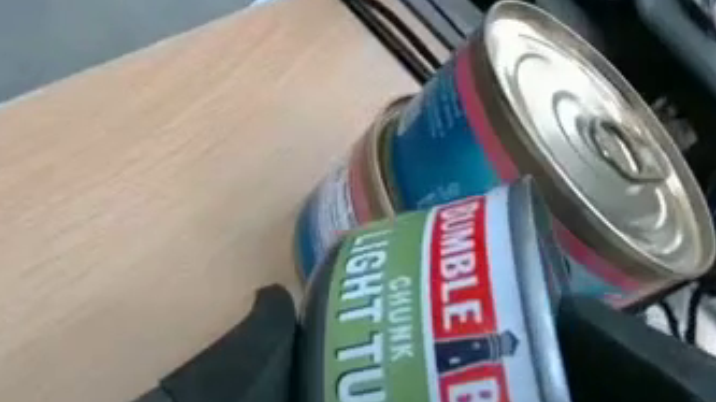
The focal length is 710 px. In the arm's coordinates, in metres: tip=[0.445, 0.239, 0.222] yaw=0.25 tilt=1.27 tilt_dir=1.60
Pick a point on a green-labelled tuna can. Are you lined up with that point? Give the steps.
Green-labelled tuna can: pixel (461, 379)
Spot straight below the gripper: (443, 328)
Offset right in the image ≈ -0.008 m (as if seen from straight overhead; perspective puts the point's pixel right of the landing spot)
Offset up in the image ≈ -0.020 m
Image right, in the arm's axes = (cos(yaw), sin(yaw)) = (cos(0.25), sin(0.25)) = (0.969, 0.247)
Image up, in the arm's axes = (-sin(yaw), cos(yaw)) = (-0.247, 0.969)
Move = offset right × image right + offset up × image up = -0.008 × (0.969, 0.247) + (-0.020) × (-0.247, 0.969) = (-0.003, -0.021) m
Target = tip + move = (0.445, 0.239) + (-0.003, -0.021) = (0.442, 0.218) m
Distance to move = √((-0.003)² + (-0.021)²) = 0.021 m
Lined up (within 0.02 m)? 0.021 ≥ 0.02, so no
